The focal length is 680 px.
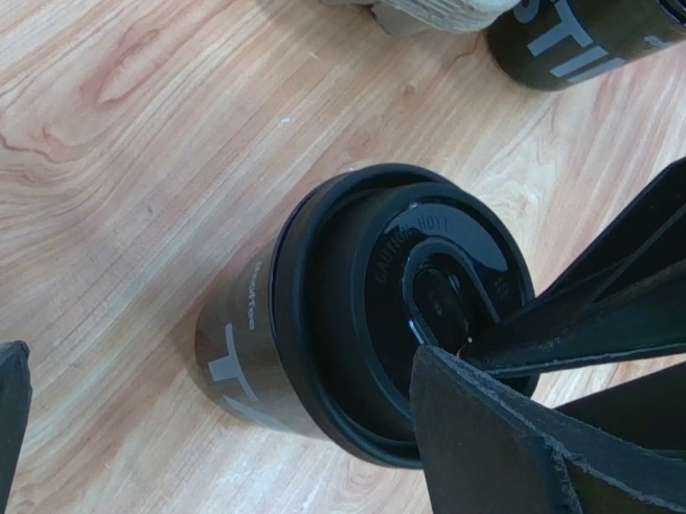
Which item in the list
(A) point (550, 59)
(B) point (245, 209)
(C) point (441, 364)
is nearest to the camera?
(C) point (441, 364)

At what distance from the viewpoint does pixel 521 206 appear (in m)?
0.398

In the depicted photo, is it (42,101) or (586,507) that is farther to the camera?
(42,101)

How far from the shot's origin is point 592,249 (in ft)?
0.627

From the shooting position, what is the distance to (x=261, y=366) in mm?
204

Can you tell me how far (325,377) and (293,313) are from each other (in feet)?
0.063

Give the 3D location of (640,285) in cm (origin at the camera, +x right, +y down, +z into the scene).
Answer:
(6.0, 0.6, 15.3)

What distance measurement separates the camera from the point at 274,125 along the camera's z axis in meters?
0.317

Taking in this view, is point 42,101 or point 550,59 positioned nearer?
point 42,101

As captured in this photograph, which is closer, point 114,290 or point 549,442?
point 549,442

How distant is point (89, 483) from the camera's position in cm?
23.1

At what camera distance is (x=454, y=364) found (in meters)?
0.136

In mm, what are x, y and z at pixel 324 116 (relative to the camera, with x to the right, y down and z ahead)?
(-10, -68, 335)

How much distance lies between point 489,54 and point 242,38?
6.41 inches

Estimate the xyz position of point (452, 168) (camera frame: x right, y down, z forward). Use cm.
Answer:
(5.5, -4.6, 37.5)

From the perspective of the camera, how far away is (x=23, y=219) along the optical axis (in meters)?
0.240

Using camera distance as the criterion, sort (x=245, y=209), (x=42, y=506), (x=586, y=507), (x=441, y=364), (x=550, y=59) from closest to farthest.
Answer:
(x=586, y=507) < (x=441, y=364) < (x=42, y=506) < (x=245, y=209) < (x=550, y=59)

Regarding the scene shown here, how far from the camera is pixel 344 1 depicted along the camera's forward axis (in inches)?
13.77

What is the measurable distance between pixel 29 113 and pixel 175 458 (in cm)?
14.6

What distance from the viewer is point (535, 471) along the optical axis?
3.75 inches

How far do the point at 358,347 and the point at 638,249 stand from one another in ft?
0.234

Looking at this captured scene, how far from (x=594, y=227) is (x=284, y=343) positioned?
0.296 m

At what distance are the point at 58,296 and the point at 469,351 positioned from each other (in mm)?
148
